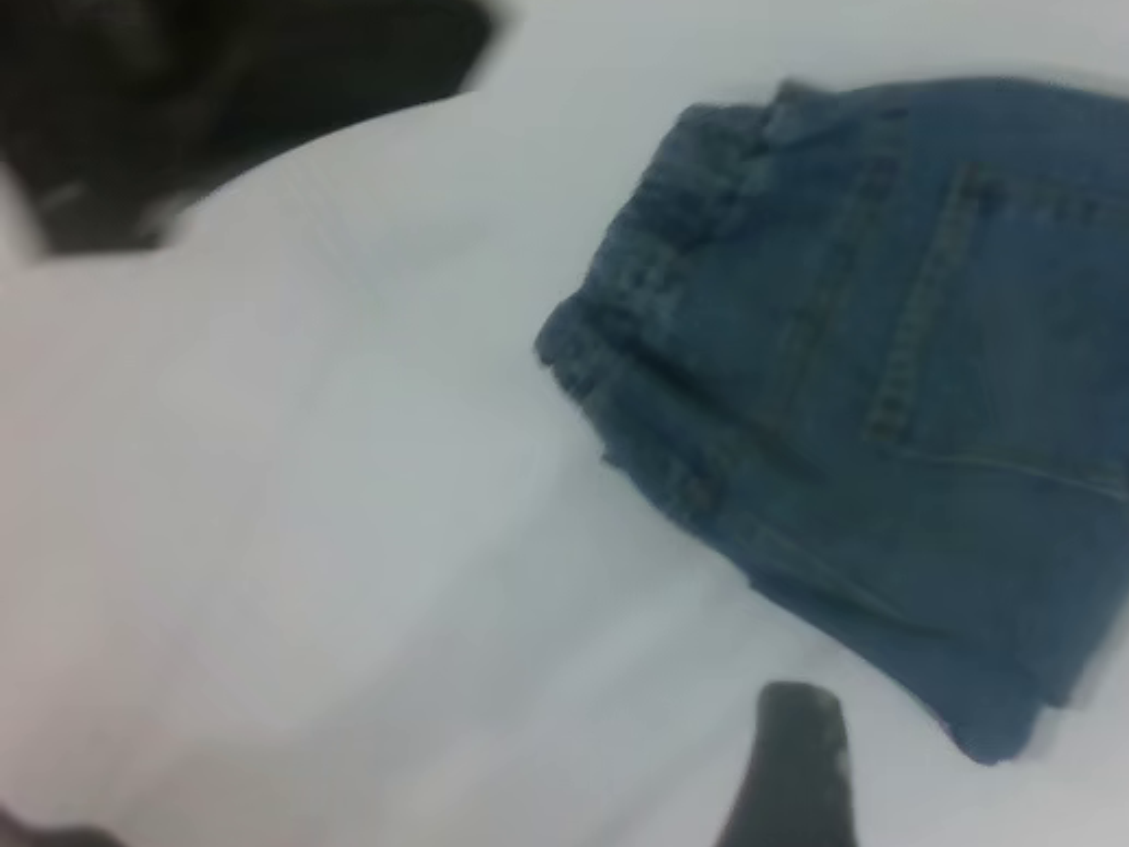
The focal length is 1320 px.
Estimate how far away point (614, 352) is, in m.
0.60
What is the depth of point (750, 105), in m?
0.63
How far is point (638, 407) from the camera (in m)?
0.59
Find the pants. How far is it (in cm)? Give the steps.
Pixel: (983, 385)
Endpoints: (759, 587), (1071, 89)
Apparent size = √((1071 − 759)² + (587 − 89)²) = 588 px
Real size ≈ 24.9 cm
Depth = focal length × real size ÷ apparent size = 1320 × 24.9 ÷ 588 = 55.9 cm
